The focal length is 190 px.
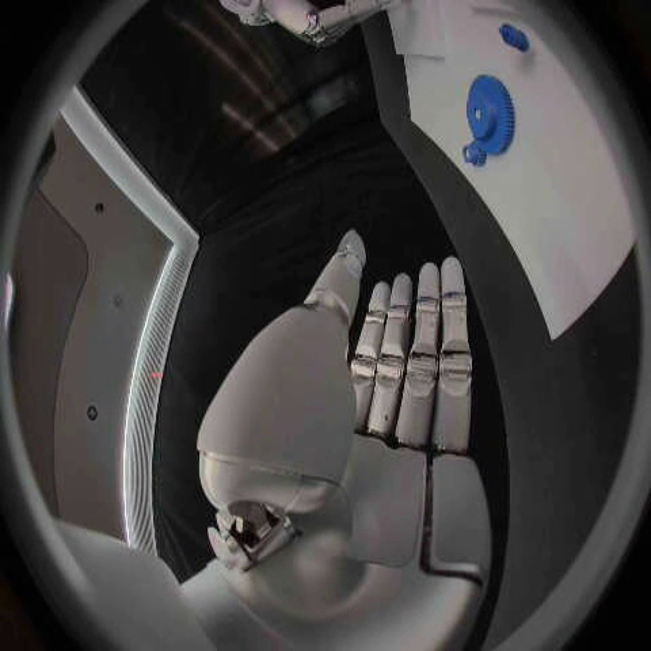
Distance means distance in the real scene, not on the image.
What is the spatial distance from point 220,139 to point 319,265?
112.1cm

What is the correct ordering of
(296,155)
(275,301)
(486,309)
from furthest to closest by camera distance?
(296,155) → (275,301) → (486,309)

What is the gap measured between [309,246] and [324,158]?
621mm

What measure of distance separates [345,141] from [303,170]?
335 millimetres

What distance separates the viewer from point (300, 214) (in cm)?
96.8

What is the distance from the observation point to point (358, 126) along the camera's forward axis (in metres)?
0.917

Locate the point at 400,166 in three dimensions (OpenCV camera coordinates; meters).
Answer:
(0.378, -0.667, 0.784)

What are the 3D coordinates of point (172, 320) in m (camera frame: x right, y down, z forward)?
(-1.385, -0.032, 1.295)

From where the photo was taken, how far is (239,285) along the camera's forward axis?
0.995 m

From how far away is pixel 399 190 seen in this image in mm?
735

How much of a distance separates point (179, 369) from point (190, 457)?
1.718ft

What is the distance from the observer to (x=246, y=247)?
111.1 centimetres

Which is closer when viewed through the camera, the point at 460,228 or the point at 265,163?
the point at 460,228

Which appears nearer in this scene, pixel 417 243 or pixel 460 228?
pixel 460 228

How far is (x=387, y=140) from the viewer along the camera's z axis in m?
0.905

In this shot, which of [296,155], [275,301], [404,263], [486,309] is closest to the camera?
[486,309]

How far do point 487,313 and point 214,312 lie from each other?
124.5cm

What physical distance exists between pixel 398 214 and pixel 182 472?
1.576 metres

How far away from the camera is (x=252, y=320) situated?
844 mm

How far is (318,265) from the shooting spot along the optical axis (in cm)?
78.2

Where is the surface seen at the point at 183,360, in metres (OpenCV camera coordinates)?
(-1.008, 0.195, 1.043)

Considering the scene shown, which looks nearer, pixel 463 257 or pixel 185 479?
pixel 463 257

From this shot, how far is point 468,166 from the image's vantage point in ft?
0.482
